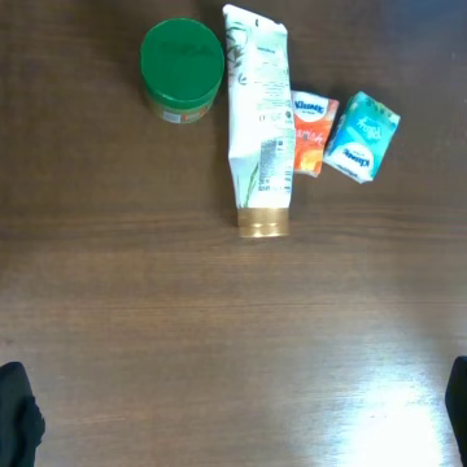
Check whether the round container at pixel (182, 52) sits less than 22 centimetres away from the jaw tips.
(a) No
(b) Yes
a
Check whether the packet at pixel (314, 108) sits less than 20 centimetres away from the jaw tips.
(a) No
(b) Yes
a
